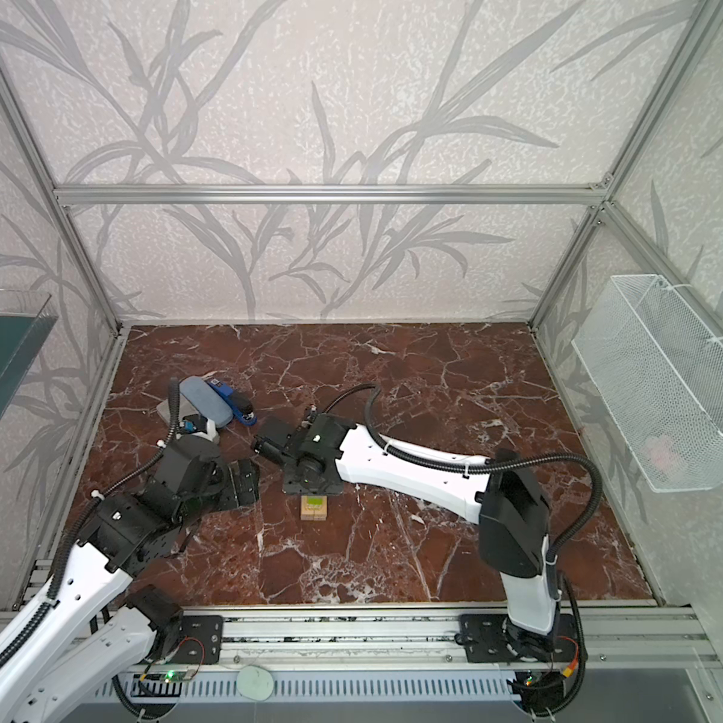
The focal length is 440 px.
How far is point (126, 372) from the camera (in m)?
1.14
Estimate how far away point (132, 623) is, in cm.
62.2
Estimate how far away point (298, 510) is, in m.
0.89
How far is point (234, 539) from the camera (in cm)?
86.6
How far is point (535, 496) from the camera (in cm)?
51.1
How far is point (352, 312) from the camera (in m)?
1.26
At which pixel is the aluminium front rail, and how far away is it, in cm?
(620, 638), 76.7 cm
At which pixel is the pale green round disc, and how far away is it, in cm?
(255, 682), 69.3 cm
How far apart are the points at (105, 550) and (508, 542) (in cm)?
43.2
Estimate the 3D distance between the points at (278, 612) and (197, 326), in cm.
76.2
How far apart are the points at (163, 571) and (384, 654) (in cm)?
42.1
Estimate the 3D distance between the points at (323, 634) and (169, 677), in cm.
25.9
